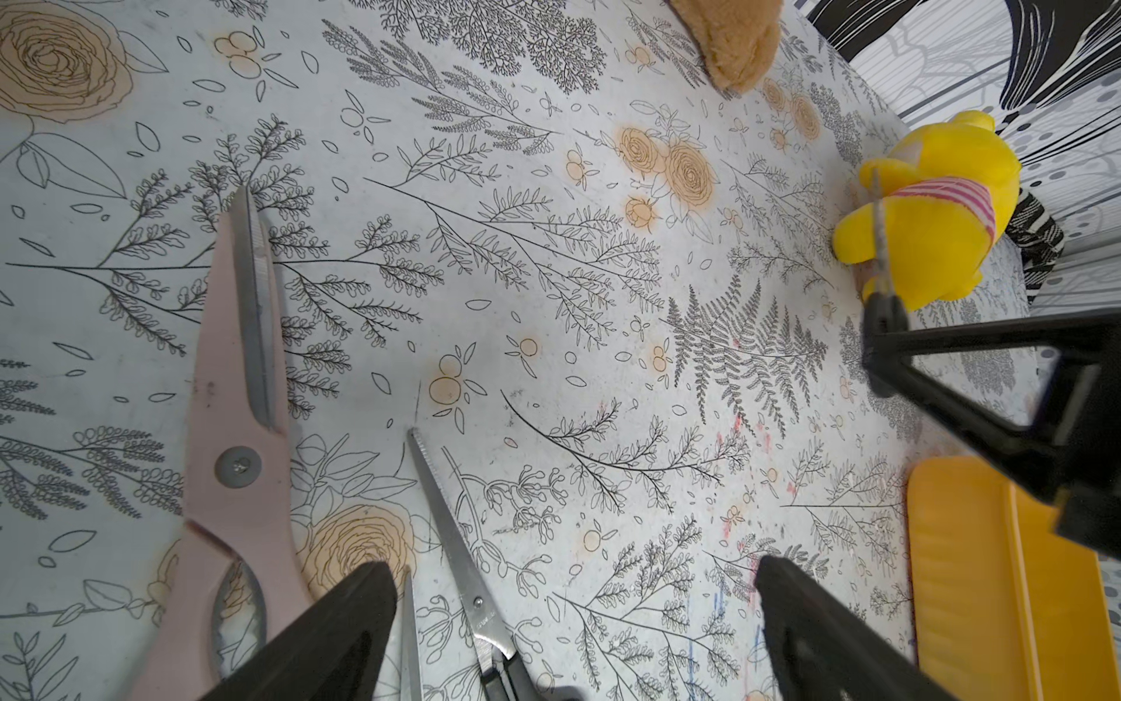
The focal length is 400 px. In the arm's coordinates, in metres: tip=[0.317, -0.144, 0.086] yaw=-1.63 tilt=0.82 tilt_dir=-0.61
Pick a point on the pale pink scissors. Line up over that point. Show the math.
Pale pink scissors: pixel (235, 490)
Going straight down, the gripper lands at: (474, 521)
Gap right in the picture ≈ -0.078 m
Gap up in the picture ≈ 0.016 m
Picture right, in the arm's axes = (cos(yaw), sin(yaw)) = (cos(-1.63), sin(-1.63)) = (-0.059, -0.998)
Picture up, in the arm's axes = (-sin(yaw), cos(yaw)) = (0.998, -0.059)
Move = gap right · picture right + gap up · picture up = -0.078 · (-0.059, -0.998) + 0.016 · (0.998, -0.059) = (0.021, 0.077) m
New position = tip + move = (0.317, -0.144) + (0.021, 0.077) = (0.338, -0.067) m
Distance to move = √(0.021² + 0.077²) = 0.080 m
Lined up before moving (within 0.02 m)? 0.080 ≥ 0.02, so no
